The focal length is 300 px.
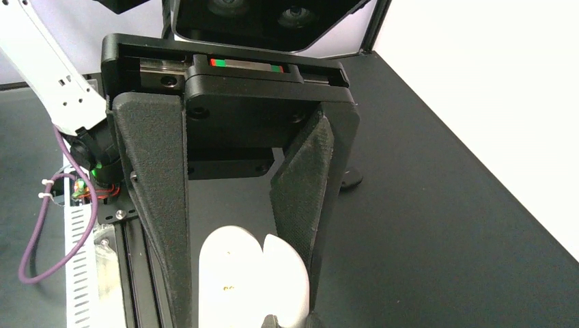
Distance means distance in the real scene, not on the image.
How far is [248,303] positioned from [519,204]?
74.1 cm

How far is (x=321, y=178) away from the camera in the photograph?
0.116m

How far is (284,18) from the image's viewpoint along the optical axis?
0.252 feet

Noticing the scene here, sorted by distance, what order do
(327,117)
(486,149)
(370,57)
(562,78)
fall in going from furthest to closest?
1. (370,57)
2. (486,149)
3. (562,78)
4. (327,117)

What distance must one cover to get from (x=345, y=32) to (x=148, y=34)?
1.842 ft

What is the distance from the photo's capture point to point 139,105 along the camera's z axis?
8.8 centimetres

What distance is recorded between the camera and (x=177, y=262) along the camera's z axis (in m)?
0.101

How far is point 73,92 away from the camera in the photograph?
387 millimetres

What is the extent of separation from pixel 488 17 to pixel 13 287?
0.969 meters

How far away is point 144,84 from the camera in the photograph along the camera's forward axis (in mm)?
104

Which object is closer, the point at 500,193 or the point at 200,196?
the point at 200,196

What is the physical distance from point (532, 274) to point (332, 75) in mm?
635

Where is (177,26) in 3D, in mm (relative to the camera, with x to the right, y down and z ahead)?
(-29, -36, 77)

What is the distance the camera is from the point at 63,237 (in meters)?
0.461

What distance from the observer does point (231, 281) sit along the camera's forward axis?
10.7cm

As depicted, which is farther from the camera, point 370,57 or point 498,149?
point 370,57

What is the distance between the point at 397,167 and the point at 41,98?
628mm

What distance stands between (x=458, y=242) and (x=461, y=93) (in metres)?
0.378

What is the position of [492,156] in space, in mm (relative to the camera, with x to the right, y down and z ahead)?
(487, -19, 692)

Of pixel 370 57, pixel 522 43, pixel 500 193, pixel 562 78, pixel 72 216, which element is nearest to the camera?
pixel 72 216

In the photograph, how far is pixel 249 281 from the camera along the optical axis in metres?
0.108

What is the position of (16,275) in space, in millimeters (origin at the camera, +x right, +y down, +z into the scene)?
(-388, 159, 421)

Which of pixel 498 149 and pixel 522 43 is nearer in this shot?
pixel 522 43
